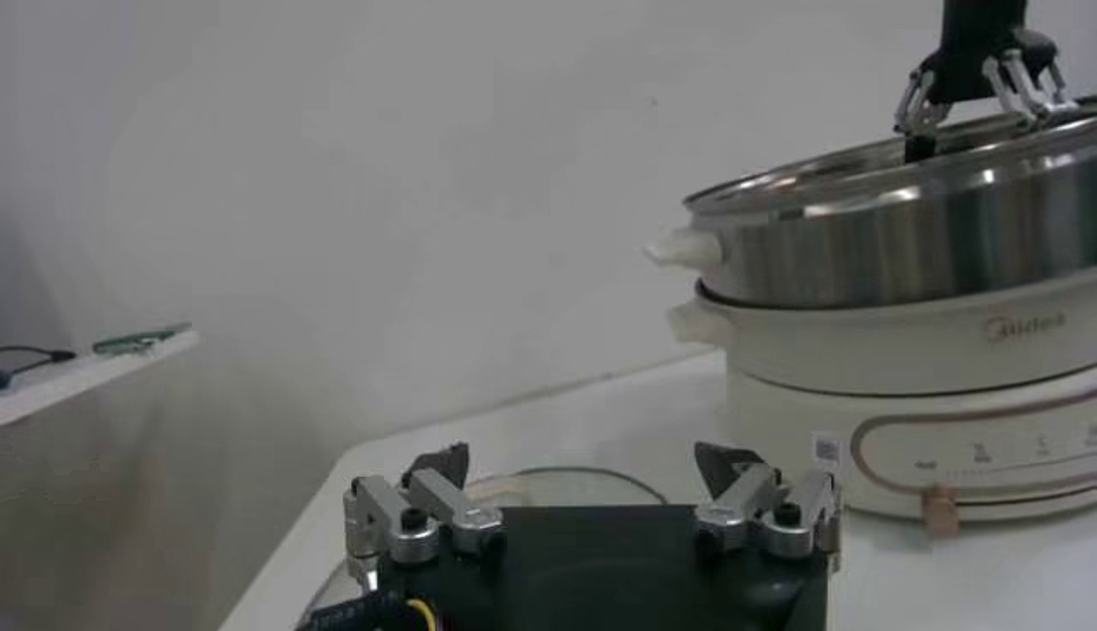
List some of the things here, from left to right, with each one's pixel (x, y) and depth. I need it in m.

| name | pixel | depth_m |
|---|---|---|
| white shelf | [31, 391] | 0.439 |
| white electric cooker | [912, 316] | 0.309 |
| stainless steel steamer pot | [1003, 204] | 0.277 |

